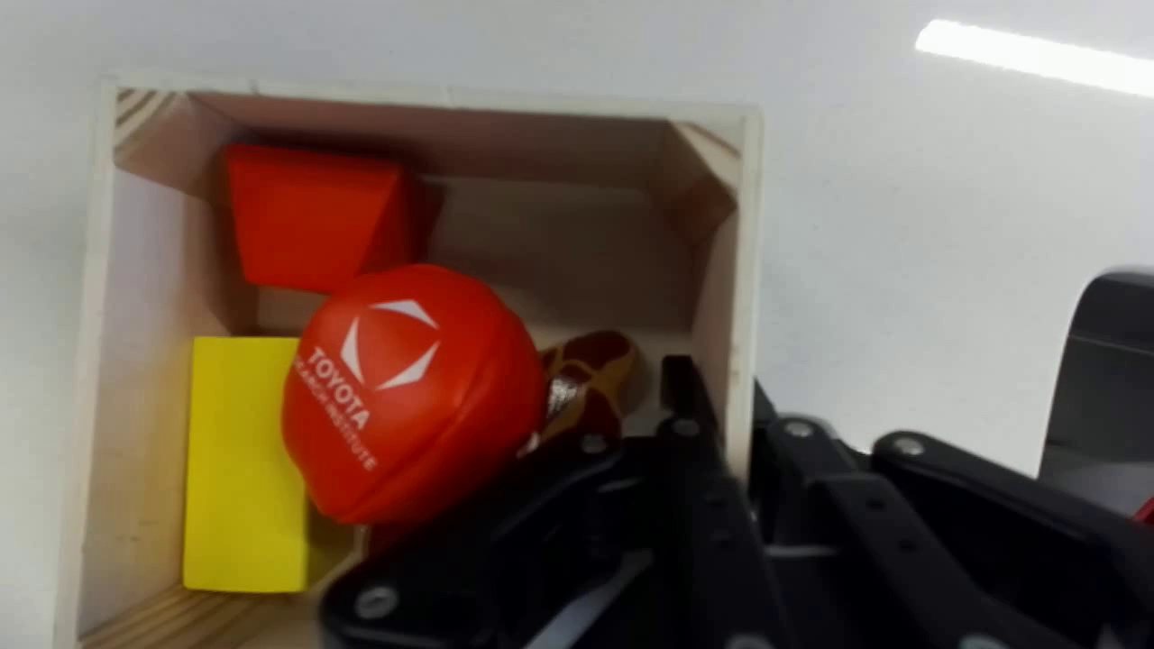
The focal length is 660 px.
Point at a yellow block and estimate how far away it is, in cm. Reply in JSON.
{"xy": [266, 546], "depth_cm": 16.0}
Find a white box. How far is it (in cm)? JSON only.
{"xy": [599, 217], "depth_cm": 18.1}
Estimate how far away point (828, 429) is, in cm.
12.9
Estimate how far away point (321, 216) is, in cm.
15.2
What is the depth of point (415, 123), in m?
0.142
